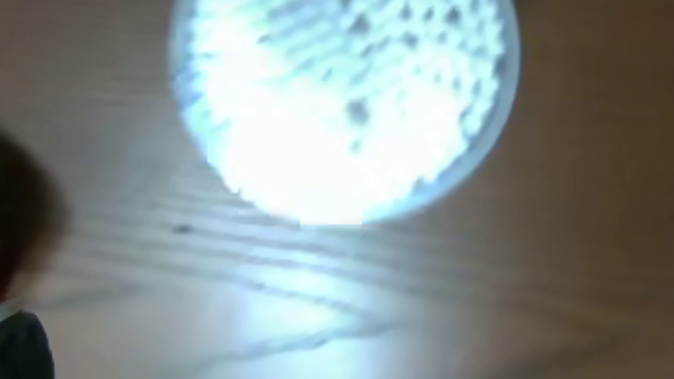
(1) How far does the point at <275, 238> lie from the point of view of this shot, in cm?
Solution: Its depth is about 25 cm.
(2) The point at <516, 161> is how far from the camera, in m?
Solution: It's roughly 0.23 m from the lens.
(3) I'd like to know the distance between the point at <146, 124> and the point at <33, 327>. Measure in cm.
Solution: approx 15 cm
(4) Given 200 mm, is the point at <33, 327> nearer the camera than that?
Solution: yes
